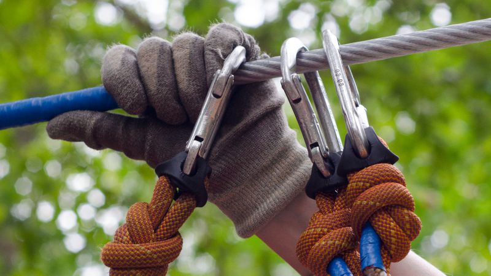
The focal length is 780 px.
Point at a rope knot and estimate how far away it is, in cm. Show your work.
Position in the image: (384, 209)
Endpoints: (367, 167), (405, 256)
Size in pixels = √((405 - 367)² + (256 - 167)²) = 97 px
True size ≈ 6.1 cm
Depth = focal length · true size / size in pixels = 780 · 6.1 / 97 = 49.1 cm
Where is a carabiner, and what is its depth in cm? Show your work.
Position in the image: (305, 106)
Endpoints: (286, 40), (330, 173)
Size in pixels = √((330 - 286)² + (173 - 40)²) = 140 px
True size ≈ 10.0 cm
Depth = focal length · true size / size in pixels = 780 · 10.0 / 140 = 55.7 cm
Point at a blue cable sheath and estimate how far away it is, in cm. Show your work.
Position in the image: (370, 248)
Endpoints: (366, 222), (373, 266)
Size in pixels = √((373 - 366)² + (266 - 222)²) = 45 px
True size ≈ 2.8 cm
Depth = focal length · true size / size in pixels = 780 · 2.8 / 45 = 48.5 cm
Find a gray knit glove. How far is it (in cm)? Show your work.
Position in the image: (175, 108)
Endpoints: (102, 68), (306, 180)
Size in pixels = √((306 - 102)² + (180 - 68)²) = 233 px
True size ≈ 18.6 cm
Depth = focal length · true size / size in pixels = 780 · 18.6 / 233 = 62.3 cm
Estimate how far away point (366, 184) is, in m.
0.50
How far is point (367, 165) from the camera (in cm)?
51.1
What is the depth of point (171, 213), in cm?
54.3
